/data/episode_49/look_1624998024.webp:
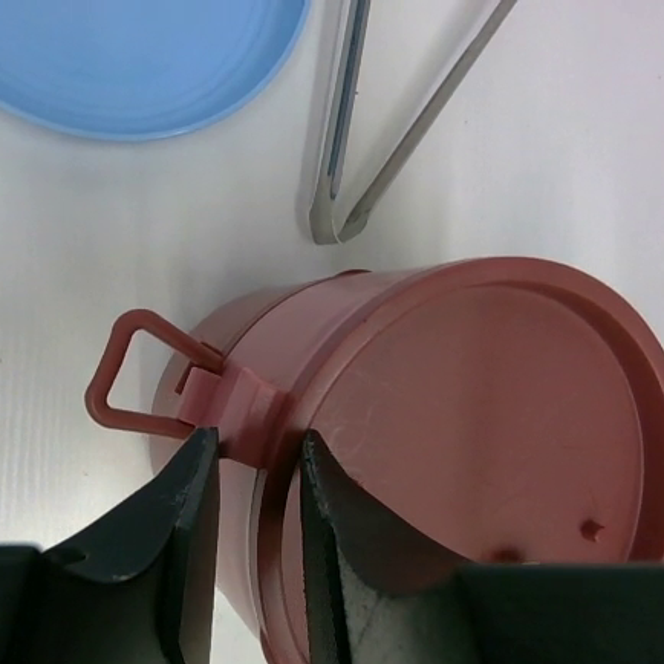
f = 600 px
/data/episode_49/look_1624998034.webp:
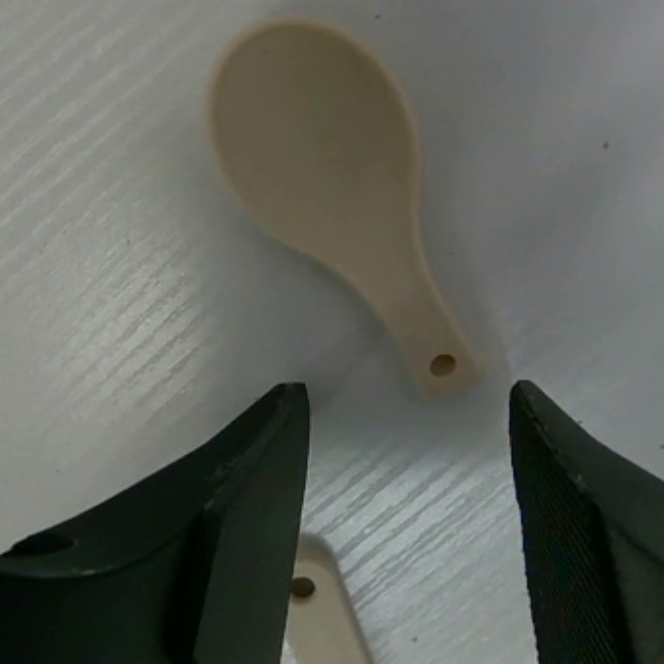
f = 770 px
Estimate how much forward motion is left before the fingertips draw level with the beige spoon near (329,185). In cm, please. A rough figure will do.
2 cm.
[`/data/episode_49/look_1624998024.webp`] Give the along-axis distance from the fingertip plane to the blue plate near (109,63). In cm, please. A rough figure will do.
20 cm.
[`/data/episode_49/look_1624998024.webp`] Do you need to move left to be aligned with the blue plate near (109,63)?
Yes.
